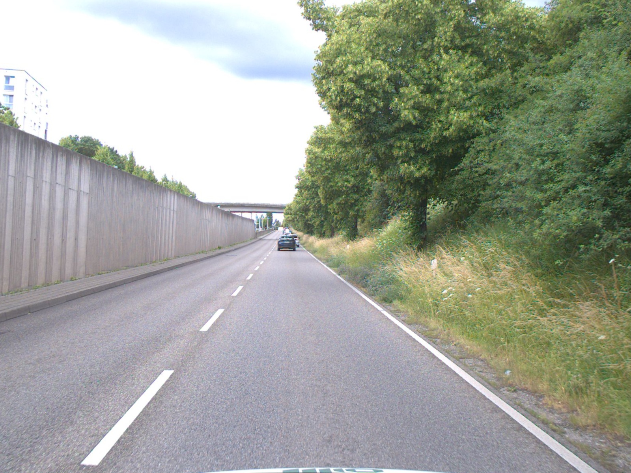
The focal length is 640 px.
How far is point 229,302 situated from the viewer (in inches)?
575

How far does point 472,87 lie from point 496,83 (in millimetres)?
1048

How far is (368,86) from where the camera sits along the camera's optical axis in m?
17.9

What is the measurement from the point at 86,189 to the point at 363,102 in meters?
8.19

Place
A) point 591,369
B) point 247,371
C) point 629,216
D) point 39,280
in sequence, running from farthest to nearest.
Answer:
1. point 39,280
2. point 629,216
3. point 247,371
4. point 591,369

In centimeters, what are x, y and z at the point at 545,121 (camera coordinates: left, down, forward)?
(-447, -213, 1248)

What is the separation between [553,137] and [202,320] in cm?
688

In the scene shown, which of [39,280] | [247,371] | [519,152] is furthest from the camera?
[39,280]

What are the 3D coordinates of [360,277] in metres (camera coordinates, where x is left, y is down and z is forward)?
(-1.45, 1.27, 20.56)

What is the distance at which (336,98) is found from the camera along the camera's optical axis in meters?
18.1

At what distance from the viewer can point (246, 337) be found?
31.3ft

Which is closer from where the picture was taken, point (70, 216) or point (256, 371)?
point (256, 371)

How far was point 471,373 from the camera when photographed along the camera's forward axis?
7353mm

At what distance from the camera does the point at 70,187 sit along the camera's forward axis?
651 inches

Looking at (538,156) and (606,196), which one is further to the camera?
(538,156)

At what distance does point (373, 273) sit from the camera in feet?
65.9

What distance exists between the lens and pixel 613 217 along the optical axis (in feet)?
34.1

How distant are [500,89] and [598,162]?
25.6 feet

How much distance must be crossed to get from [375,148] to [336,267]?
1282 cm

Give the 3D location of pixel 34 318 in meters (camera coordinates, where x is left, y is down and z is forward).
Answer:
(5.00, 1.39, 11.24)

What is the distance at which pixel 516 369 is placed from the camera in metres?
7.26

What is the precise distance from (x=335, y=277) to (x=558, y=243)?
1371cm

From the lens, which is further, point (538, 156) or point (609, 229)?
point (538, 156)
